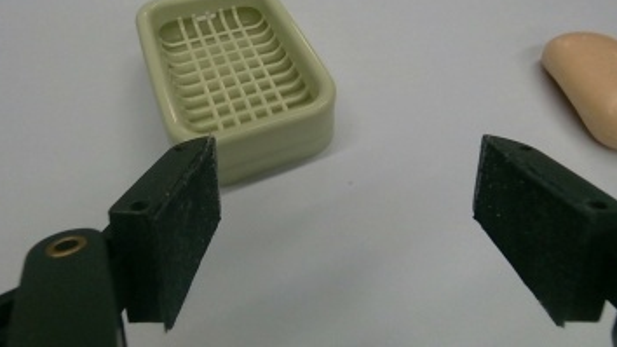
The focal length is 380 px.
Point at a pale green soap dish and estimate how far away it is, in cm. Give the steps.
Position in the image: (236, 74)
Endpoints: (159, 102), (316, 54)
Size in the image = sqrt((316 - 159)**2 + (102 - 54)**2) = 164 px
True size ~ 8.3 cm
Depth = focal length * true size / size in the image = 380 * 8.3 / 164 = 19.2 cm
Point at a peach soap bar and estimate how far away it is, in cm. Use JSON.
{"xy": [609, 89], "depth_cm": 21.1}
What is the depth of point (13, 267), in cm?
15.9
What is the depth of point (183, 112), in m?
0.187
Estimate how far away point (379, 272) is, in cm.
16.4
